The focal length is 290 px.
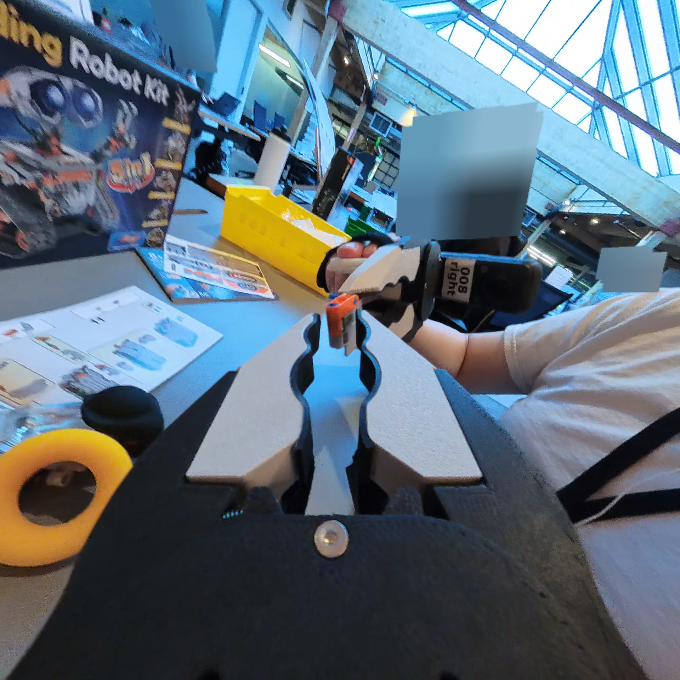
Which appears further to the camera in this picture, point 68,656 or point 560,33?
point 560,33

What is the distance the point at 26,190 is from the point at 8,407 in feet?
0.66

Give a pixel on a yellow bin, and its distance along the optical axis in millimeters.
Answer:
(272,224), 568 millimeters

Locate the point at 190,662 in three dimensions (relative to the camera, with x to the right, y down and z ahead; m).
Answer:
(-0.020, 0.043, 0.038)

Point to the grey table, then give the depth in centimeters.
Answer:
[250, 323], 41.7 centimeters

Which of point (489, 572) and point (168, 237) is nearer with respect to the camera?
point (489, 572)

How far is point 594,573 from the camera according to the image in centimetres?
20.3

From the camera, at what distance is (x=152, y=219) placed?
40.6 centimetres

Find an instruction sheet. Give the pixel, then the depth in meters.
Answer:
(110, 342), 0.274 meters

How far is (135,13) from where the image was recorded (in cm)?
358.2

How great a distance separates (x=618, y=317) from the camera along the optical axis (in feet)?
1.08

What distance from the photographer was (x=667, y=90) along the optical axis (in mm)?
4506

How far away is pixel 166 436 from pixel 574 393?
0.37 m

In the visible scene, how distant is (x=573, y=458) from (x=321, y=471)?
0.23m

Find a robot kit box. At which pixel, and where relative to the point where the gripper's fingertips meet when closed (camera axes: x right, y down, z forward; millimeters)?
(74, 147), offset (-253, -170, 120)

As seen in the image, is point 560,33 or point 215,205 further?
point 560,33

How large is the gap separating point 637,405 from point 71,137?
22.38 inches

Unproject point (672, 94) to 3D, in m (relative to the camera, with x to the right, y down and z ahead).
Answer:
(5.229, -3.874, 4.493)

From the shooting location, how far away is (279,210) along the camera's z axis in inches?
29.26

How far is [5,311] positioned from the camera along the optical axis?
0.25 meters

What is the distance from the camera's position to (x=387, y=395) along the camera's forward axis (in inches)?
3.34
